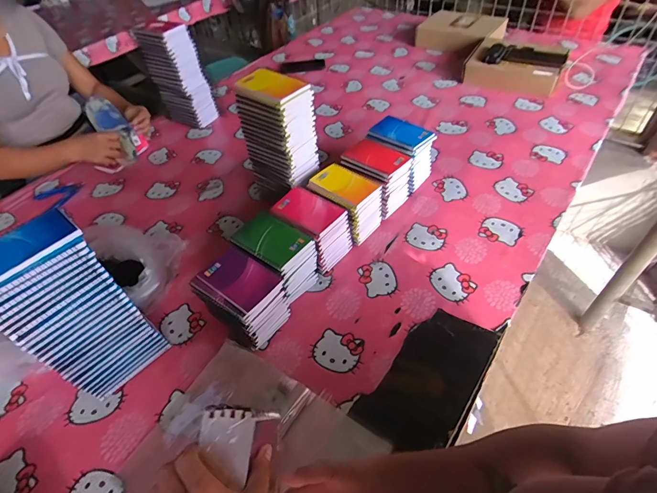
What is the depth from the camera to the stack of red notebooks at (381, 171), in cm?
85.1
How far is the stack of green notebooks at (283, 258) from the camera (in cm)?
71.1
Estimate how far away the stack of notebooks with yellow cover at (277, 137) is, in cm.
80.2
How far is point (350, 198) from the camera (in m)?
0.748
